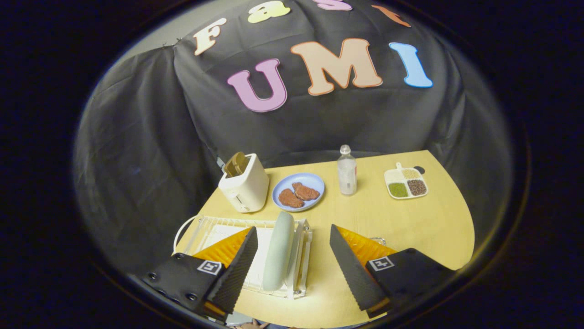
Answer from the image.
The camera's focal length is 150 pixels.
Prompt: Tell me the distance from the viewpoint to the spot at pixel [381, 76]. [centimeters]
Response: Estimated at 48.8 cm.

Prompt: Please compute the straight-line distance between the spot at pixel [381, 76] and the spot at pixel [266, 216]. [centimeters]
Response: Just about 88.2 cm.

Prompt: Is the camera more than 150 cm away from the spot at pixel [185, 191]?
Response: Nope.

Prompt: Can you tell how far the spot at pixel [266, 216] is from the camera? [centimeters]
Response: Around 51.1 cm.

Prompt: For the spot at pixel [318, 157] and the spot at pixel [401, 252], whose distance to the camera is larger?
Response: The spot at pixel [318, 157] lies farther out.

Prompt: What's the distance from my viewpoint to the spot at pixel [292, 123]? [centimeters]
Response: 78.6 cm from the camera.

